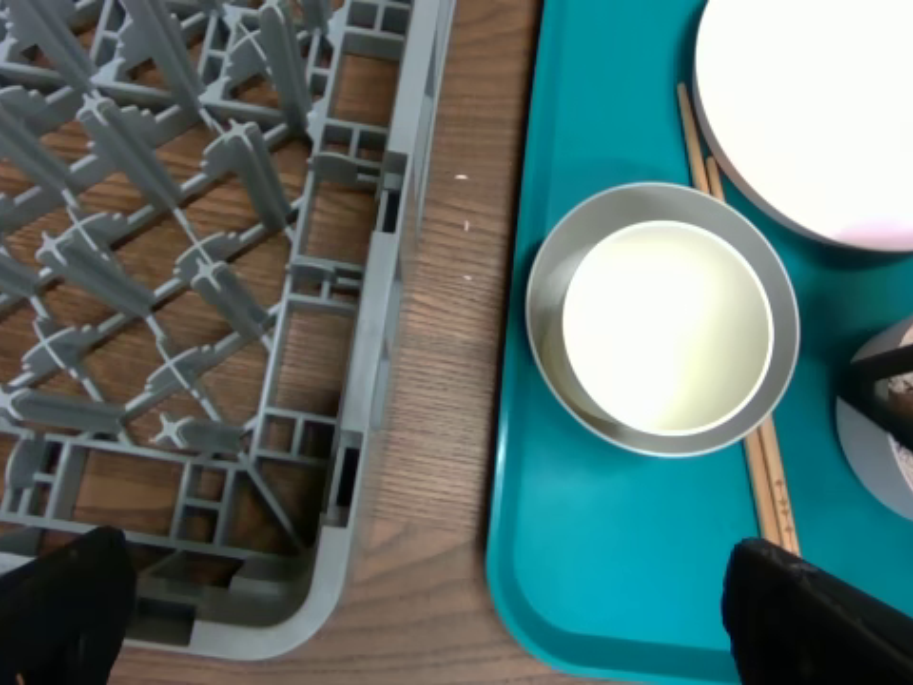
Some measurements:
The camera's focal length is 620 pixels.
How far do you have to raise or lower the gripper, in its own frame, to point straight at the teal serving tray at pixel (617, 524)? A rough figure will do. It's 13 centimeters down in the gripper's frame.
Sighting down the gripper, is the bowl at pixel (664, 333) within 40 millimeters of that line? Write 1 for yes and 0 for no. 0
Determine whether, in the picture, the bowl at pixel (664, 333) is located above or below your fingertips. The bowl at pixel (664, 333) appears above the fingertips in the picture.
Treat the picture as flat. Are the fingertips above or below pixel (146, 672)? In the picture, the fingertips are above pixel (146, 672).
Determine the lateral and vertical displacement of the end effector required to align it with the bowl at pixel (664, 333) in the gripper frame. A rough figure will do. Move 8 centimeters right and 2 centimeters down.
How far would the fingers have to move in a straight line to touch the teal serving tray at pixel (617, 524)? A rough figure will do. That's about 22 centimeters.
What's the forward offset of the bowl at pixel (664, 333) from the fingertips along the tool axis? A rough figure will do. 13 centimeters.
